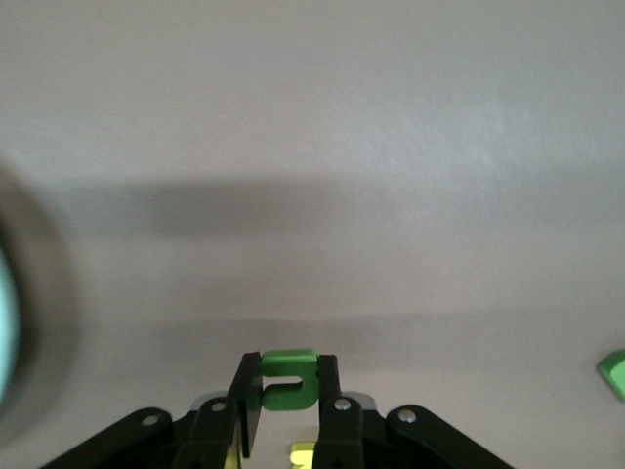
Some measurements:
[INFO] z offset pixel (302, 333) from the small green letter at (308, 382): 0.061 meters
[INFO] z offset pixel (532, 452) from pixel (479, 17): 0.036 meters
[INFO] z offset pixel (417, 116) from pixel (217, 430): 0.087 meters
